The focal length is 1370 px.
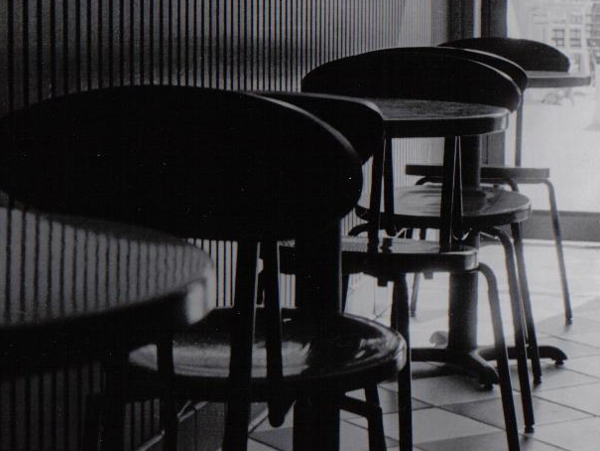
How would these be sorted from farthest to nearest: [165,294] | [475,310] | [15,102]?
[475,310], [15,102], [165,294]

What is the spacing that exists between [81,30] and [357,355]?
0.85 metres

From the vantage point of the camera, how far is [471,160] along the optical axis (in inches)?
139

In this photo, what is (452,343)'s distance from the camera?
3.72m

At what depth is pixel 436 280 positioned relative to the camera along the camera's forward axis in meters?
5.02

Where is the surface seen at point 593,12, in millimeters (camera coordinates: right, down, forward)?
(1282, -929, 5904)

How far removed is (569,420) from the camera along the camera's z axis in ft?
10.7

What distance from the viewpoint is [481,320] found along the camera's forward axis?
4400mm

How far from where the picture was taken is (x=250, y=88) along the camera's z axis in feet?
10.4

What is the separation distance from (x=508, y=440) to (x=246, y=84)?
1.00 meters

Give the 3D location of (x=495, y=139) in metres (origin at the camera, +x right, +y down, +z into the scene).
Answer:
(0.87, -0.38, 6.05)

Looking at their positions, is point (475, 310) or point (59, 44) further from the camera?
point (475, 310)

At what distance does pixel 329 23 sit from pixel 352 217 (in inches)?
22.2

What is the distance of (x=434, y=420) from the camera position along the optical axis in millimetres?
3276

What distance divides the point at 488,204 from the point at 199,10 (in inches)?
36.5

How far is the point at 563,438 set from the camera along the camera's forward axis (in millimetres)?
3112

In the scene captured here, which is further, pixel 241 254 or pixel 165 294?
pixel 241 254

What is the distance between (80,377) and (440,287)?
2713mm

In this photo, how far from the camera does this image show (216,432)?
3.06 meters

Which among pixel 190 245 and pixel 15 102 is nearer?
pixel 190 245

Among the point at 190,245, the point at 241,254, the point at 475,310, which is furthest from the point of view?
the point at 475,310

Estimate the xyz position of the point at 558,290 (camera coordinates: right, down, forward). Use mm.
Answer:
(926, 233, 4858)

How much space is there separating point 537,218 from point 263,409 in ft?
9.74
